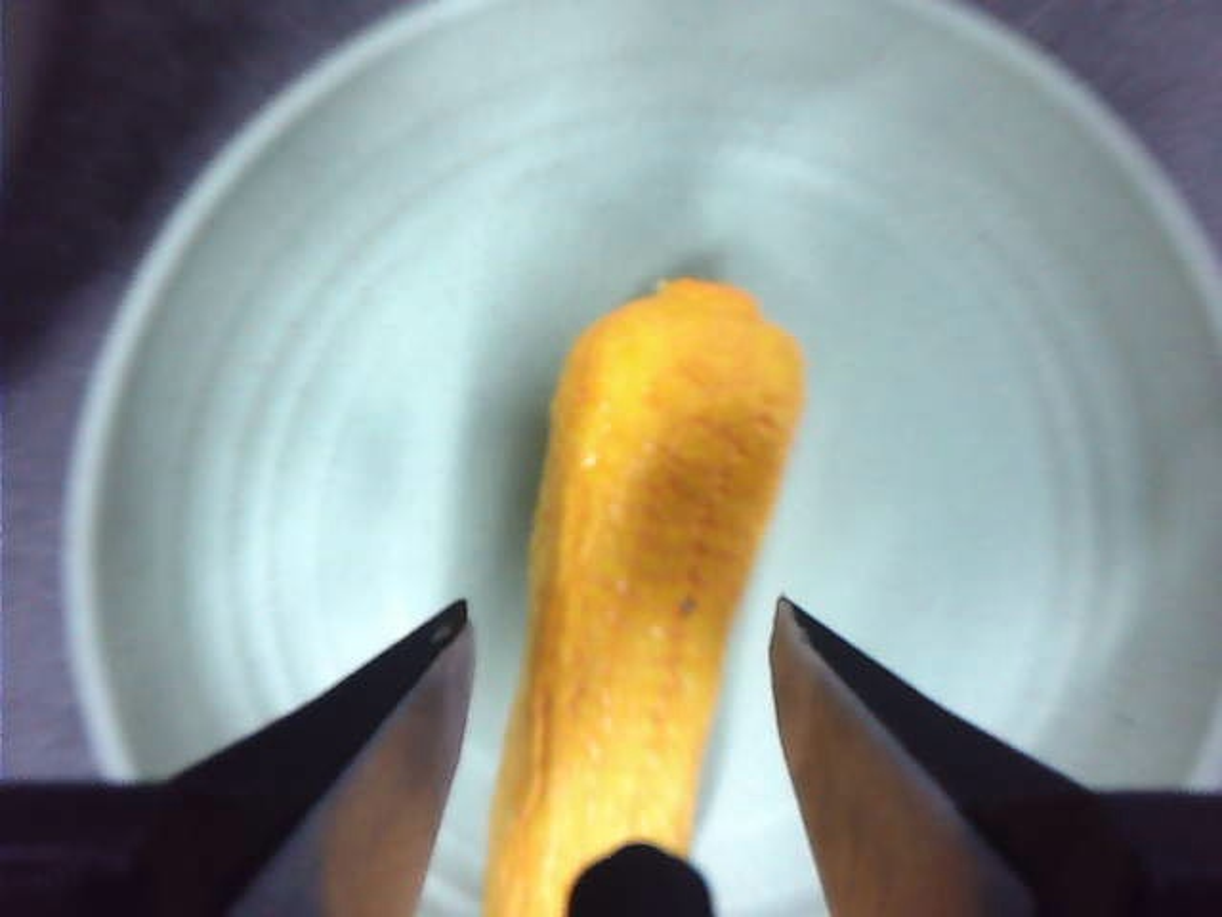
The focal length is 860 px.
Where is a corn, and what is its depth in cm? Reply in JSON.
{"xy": [657, 572], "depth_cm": 13.5}
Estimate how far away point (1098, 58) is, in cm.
17.7
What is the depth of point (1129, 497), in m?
0.171
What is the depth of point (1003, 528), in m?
0.177
